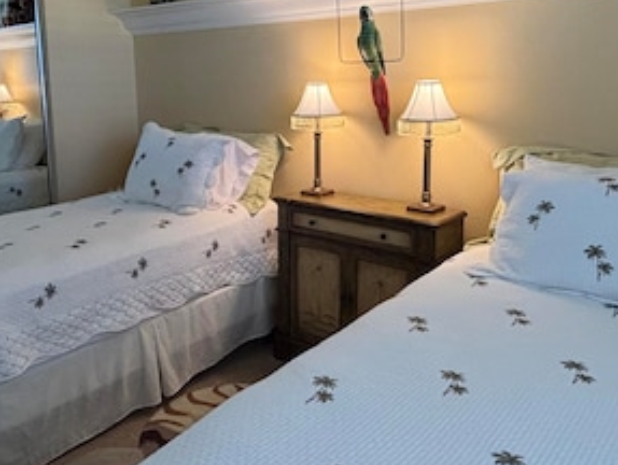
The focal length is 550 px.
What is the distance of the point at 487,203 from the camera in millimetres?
2208

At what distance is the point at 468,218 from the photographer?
2263mm

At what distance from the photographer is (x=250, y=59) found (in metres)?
2.79

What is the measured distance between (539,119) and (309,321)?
126 cm

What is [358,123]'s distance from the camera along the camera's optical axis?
2.50 m

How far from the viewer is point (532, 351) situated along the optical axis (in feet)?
4.16

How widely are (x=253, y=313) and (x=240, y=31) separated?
1446 mm

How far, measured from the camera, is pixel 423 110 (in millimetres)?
2029

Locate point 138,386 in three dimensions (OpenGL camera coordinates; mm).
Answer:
(-660, -571, -2222)

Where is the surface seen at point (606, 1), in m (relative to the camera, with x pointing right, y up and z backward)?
(1.00, 0.79, -1.77)

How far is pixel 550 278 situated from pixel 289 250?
116 cm

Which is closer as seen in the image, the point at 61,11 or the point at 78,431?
the point at 78,431

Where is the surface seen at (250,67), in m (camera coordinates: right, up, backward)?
(-0.31, 0.89, -2.81)

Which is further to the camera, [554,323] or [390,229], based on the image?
[390,229]

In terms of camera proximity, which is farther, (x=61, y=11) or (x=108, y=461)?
(x=61, y=11)

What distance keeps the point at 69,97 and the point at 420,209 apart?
219 centimetres

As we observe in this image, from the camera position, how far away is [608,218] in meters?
1.50

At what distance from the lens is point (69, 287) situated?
191 centimetres

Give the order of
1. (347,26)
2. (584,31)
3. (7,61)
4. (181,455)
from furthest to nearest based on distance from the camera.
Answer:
1. (7,61)
2. (347,26)
3. (584,31)
4. (181,455)

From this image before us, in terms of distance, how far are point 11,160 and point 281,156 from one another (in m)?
1.51

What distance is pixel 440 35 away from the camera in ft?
7.07

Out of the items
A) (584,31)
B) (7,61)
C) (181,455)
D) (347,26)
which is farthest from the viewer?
(7,61)

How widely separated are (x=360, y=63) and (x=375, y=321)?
1393mm
